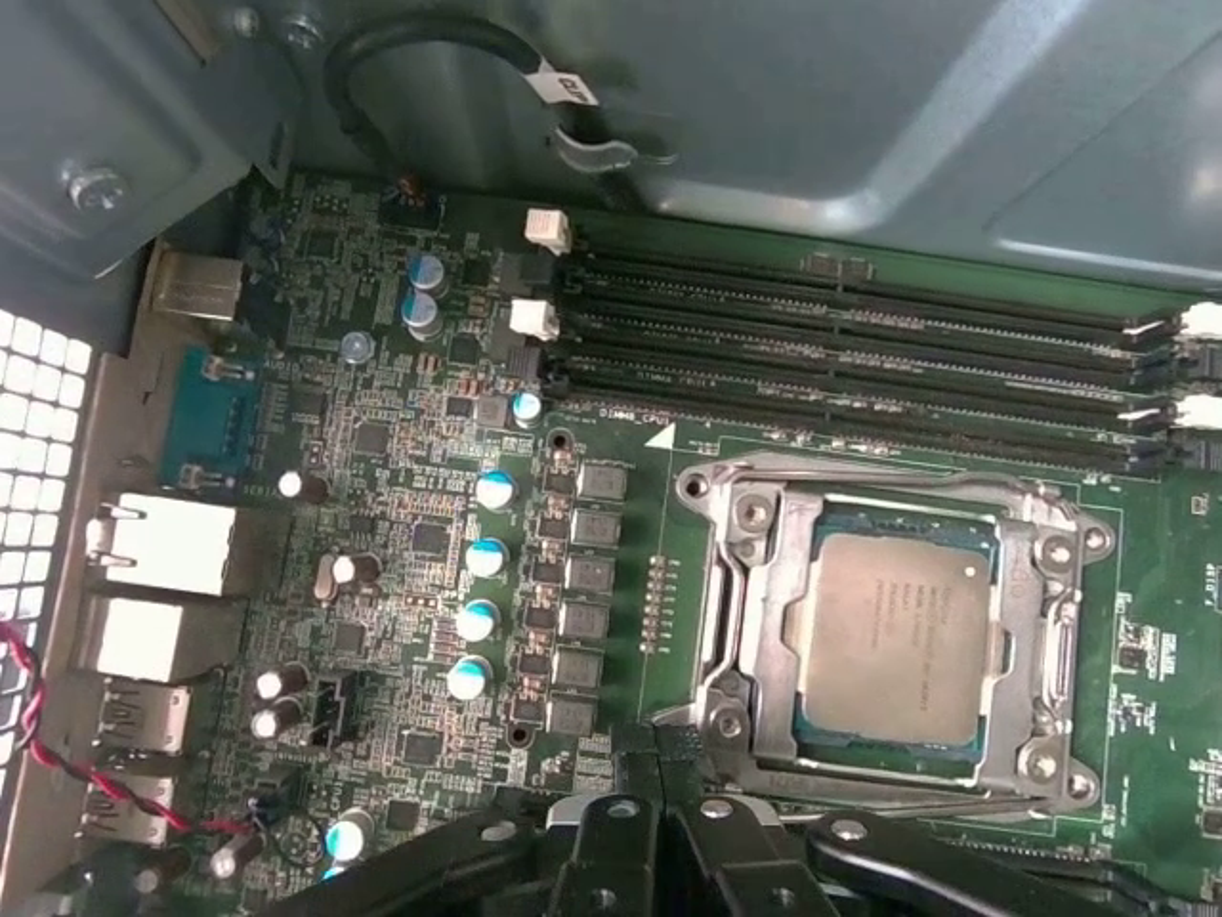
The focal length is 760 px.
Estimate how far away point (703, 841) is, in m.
0.104
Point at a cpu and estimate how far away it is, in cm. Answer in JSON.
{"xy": [894, 640], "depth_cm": 16.8}
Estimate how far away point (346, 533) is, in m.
0.175
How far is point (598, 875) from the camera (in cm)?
9.2
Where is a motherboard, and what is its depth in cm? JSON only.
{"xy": [384, 553], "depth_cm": 17.5}
